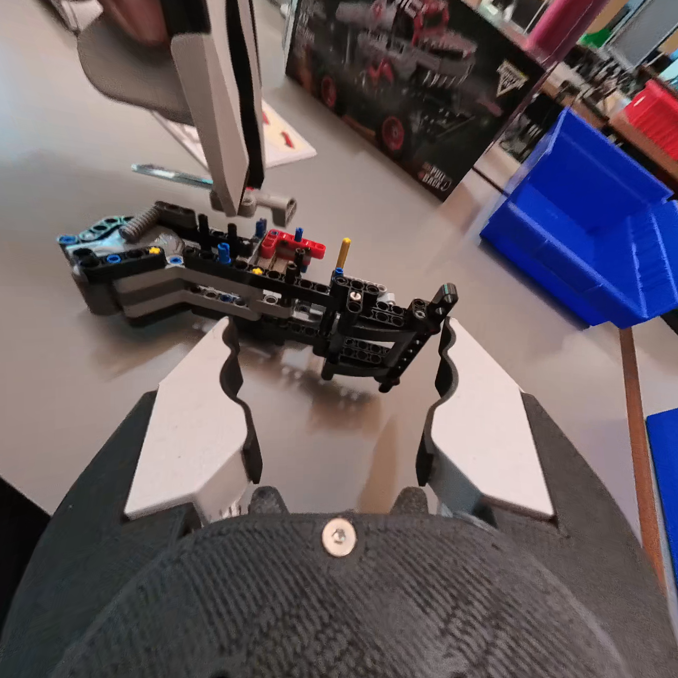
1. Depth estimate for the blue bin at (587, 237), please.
It's about 500 mm away.
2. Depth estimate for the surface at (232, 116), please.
It's about 122 mm away.
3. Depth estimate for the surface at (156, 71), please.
It's about 115 mm away.
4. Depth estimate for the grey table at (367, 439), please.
It's about 184 mm away.
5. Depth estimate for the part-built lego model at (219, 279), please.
It's about 144 mm away.
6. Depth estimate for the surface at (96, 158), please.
It's about 204 mm away.
